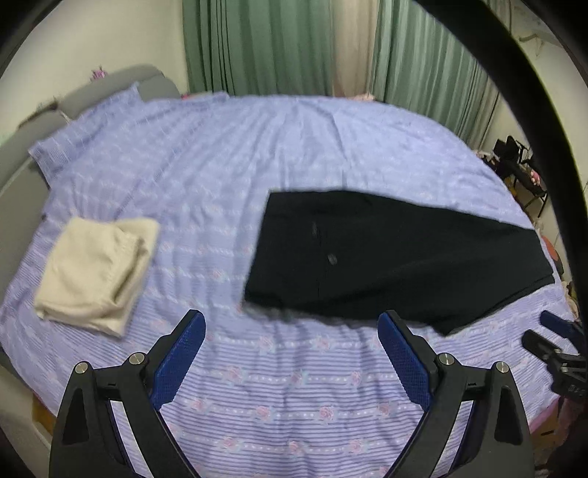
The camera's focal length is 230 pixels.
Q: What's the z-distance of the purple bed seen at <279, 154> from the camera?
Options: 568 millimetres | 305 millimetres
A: 568 millimetres
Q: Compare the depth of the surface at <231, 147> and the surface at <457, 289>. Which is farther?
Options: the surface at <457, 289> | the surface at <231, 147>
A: the surface at <231, 147>
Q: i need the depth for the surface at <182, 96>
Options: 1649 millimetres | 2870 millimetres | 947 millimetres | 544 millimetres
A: 1649 millimetres
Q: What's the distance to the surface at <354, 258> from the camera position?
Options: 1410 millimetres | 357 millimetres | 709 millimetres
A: 357 millimetres
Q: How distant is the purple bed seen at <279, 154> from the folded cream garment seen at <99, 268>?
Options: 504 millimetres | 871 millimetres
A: 504 millimetres
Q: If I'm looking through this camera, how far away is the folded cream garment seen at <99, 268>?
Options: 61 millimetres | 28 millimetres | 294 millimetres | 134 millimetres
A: 294 millimetres
